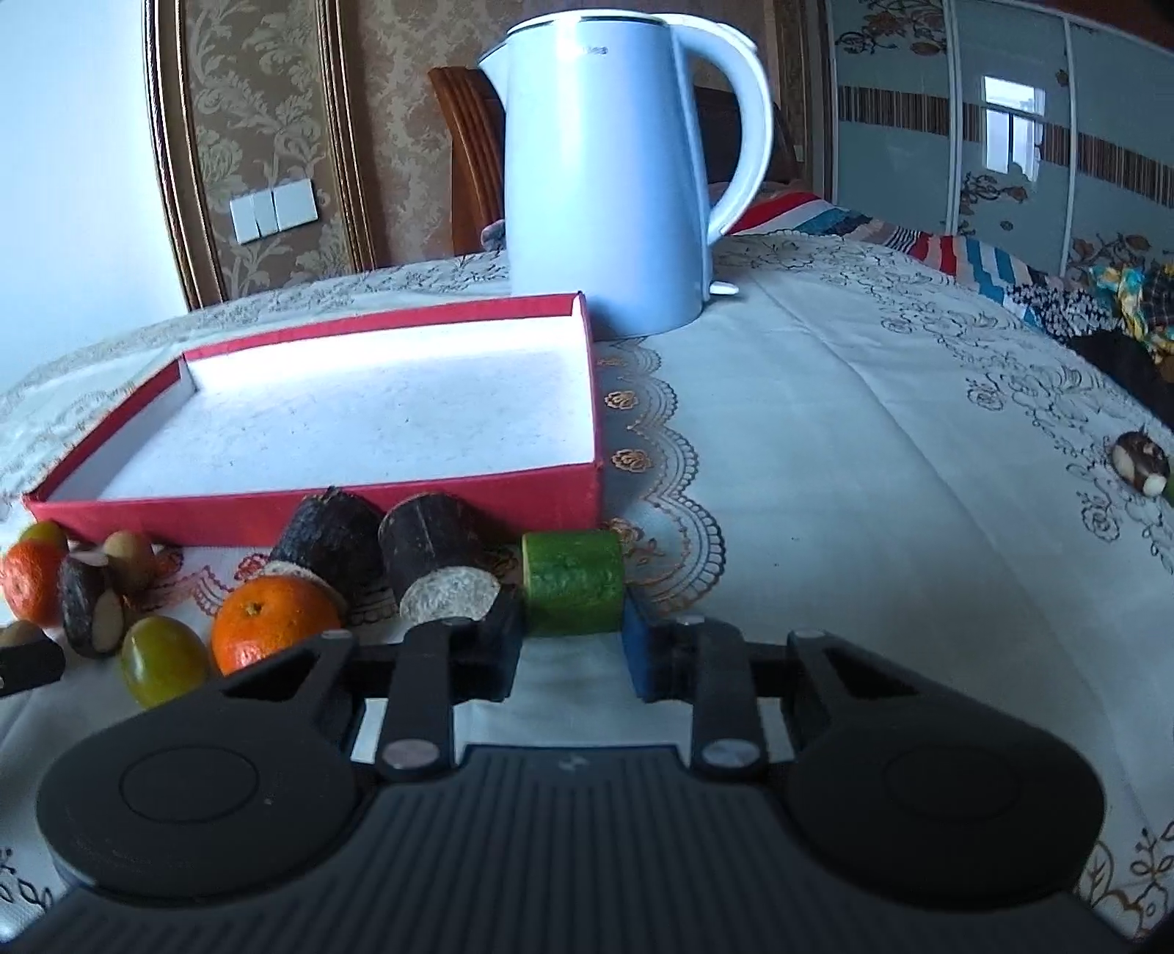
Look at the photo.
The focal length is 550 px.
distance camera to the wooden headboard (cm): 105
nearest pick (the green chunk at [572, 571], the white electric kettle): green chunk
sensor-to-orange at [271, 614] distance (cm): 14
